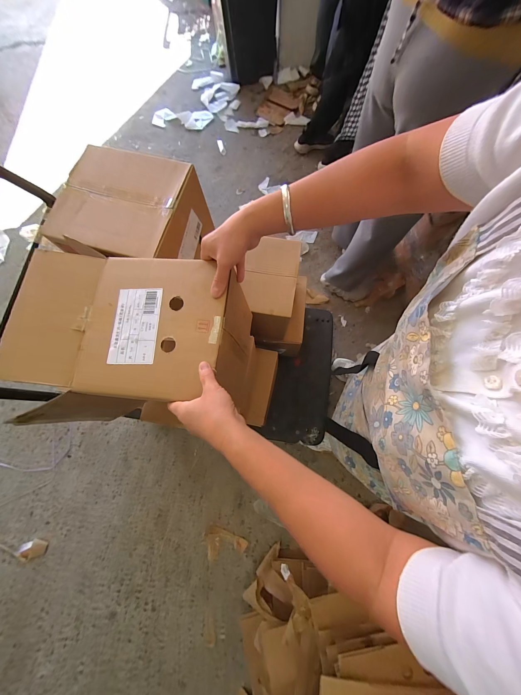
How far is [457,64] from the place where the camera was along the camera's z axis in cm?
54.9

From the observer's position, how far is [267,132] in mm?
1638

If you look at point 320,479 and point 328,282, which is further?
point 328,282

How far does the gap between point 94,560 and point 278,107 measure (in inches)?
101.95

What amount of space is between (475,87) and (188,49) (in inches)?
85.24

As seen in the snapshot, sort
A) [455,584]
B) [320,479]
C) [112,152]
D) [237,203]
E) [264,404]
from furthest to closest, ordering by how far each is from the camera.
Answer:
[237,203]
[264,404]
[112,152]
[320,479]
[455,584]

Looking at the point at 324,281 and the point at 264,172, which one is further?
the point at 264,172

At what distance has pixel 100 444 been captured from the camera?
1.232 meters

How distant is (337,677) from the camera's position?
652 millimetres

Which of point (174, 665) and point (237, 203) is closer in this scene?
point (174, 665)

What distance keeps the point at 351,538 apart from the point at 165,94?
243.0 centimetres

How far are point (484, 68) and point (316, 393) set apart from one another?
39.56 inches

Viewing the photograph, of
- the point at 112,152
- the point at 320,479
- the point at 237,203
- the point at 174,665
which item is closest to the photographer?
the point at 320,479

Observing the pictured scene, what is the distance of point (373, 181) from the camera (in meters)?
0.305

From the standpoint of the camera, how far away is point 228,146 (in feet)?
5.291

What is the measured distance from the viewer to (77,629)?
103.4 cm

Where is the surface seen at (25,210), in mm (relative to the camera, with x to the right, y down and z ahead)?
(-1339, -780, 1497)

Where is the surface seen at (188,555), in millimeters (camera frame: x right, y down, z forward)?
(-306, 882, 1115)

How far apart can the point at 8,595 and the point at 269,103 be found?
2.834 metres

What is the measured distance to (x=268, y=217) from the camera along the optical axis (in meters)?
0.355

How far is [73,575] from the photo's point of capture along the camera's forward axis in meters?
1.087

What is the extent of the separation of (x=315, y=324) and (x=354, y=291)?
1.145ft

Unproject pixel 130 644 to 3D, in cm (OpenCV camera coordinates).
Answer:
(-50.9, 116.2, 102.7)
